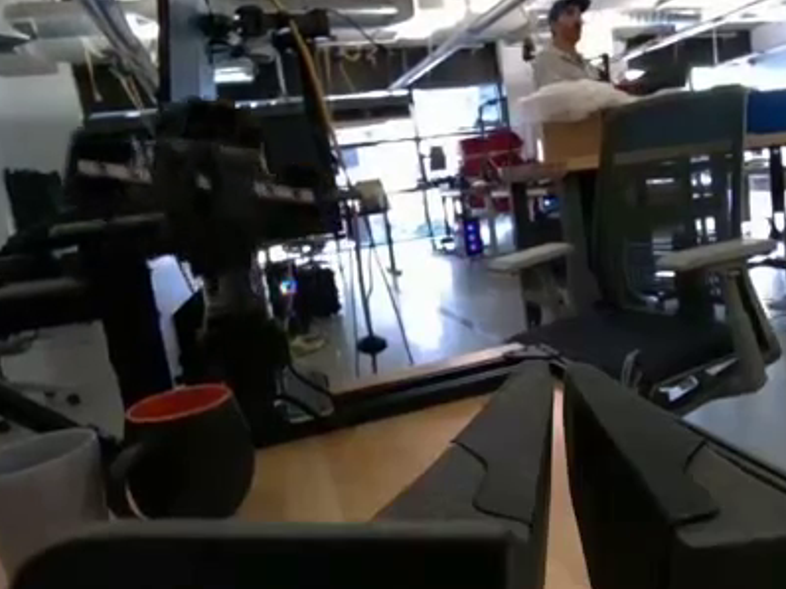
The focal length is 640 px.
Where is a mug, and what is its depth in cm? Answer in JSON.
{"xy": [182, 467], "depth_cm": 52.8}
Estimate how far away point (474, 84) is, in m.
4.772
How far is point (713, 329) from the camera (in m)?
1.297
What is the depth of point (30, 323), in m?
0.731
